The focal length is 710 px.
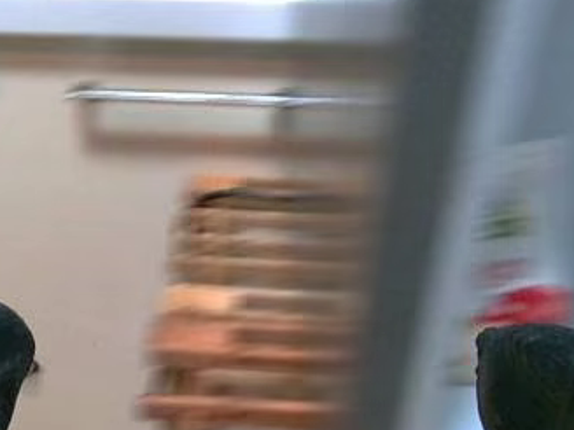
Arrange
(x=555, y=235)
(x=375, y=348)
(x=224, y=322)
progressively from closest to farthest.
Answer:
(x=375, y=348) → (x=555, y=235) → (x=224, y=322)

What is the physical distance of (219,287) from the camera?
48.5 cm

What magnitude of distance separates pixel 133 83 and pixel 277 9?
143 millimetres

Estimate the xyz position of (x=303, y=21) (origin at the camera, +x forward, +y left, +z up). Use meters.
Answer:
(0.621, -0.012, 0.162)

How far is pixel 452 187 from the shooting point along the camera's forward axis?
22.3 cm

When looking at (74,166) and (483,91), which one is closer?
(483,91)

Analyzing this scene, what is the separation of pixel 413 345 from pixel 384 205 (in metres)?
0.05

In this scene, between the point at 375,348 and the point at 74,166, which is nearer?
the point at 375,348

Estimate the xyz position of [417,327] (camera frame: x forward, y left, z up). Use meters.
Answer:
(0.245, -0.043, -0.038)

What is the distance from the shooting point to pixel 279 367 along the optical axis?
1.384 feet

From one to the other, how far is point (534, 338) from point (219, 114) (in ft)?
1.92

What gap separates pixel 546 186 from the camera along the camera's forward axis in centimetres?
34.4

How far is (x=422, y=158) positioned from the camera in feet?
0.71

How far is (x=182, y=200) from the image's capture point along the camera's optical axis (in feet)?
2.27

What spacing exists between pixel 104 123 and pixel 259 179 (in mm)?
155

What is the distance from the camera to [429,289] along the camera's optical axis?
23.8 cm

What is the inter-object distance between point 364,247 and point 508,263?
0.13m

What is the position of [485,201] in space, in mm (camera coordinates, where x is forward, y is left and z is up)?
(229, -60, 4)

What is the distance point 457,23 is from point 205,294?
1.026 feet

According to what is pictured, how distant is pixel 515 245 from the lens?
34.6 cm

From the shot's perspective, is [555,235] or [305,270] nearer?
[555,235]

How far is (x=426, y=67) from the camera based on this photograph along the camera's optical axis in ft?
0.68

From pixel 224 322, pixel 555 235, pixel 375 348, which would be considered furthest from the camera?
pixel 224 322
